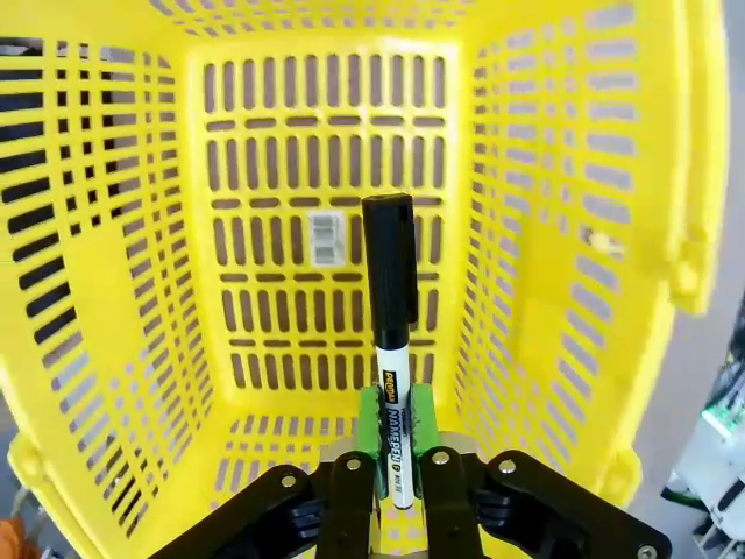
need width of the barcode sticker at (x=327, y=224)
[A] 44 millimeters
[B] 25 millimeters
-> B
